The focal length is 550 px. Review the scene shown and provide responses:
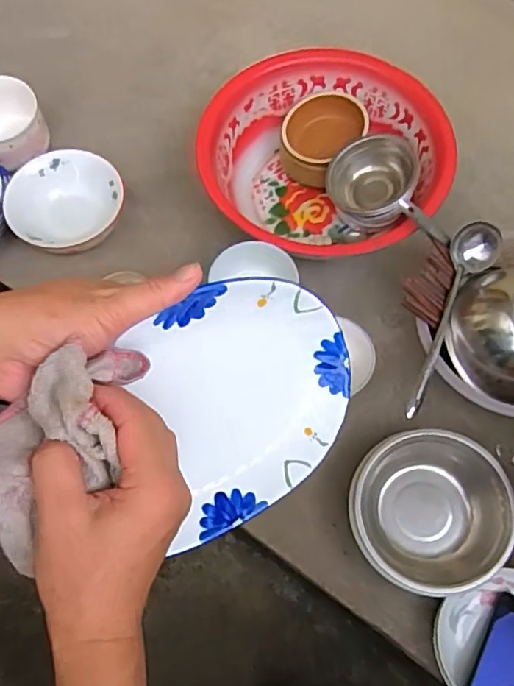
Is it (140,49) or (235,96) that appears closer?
(235,96)

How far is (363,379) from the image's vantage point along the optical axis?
0.66m

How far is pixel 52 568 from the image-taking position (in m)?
0.27

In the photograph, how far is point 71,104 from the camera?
1064 millimetres

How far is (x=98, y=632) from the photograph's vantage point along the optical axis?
271 mm

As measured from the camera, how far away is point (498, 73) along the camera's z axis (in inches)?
42.27

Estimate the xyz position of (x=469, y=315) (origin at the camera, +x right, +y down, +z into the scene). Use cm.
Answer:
(28.6, -3.4, 75.2)

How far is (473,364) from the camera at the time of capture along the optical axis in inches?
29.04

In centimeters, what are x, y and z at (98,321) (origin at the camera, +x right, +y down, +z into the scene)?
(-9.3, -1.1, 32.6)

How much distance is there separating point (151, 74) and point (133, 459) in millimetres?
993

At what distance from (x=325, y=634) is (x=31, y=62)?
1.10m

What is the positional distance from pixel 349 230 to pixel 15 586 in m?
0.75

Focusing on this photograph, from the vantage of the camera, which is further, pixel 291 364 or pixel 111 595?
pixel 291 364

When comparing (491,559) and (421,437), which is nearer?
(491,559)

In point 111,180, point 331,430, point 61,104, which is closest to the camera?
point 331,430

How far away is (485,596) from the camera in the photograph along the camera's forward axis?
26.48 inches

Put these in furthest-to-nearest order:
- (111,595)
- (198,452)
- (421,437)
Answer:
1. (421,437)
2. (198,452)
3. (111,595)

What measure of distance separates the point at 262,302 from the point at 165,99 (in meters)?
0.77

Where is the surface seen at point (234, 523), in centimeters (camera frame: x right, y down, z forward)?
(-1.7, 14.4, 42.5)

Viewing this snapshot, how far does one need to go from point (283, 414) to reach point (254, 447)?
38 mm

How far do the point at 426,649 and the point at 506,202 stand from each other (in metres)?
0.72

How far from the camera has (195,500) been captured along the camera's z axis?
42.0 centimetres

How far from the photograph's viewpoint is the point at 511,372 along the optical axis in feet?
2.36
